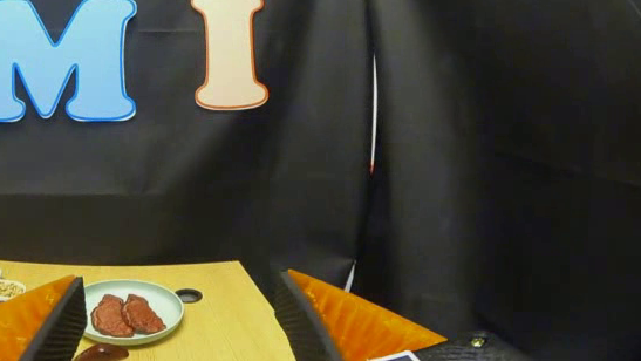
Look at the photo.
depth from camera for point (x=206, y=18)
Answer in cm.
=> Roughly 74.8 cm.
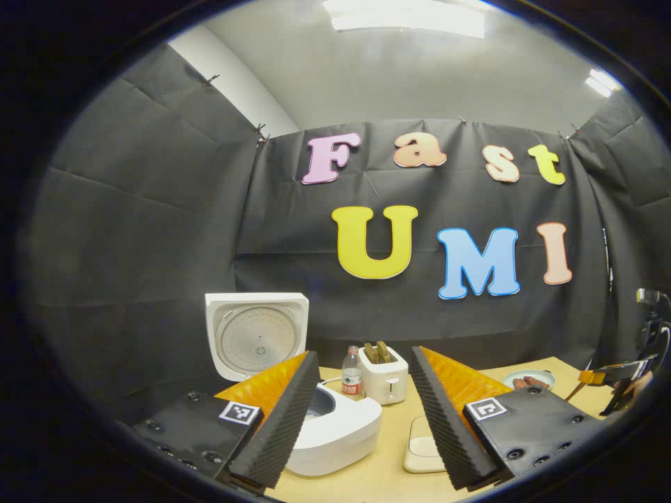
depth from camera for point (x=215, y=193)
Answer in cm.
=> Roughly 95.4 cm.
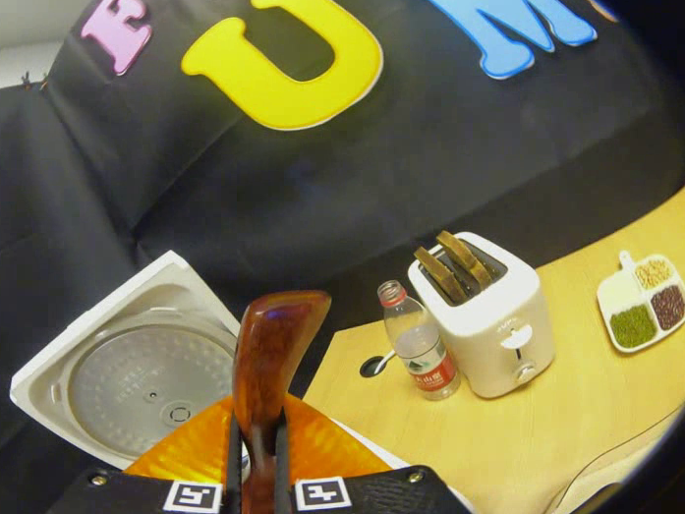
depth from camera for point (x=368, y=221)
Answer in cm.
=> Roughly 60.6 cm.
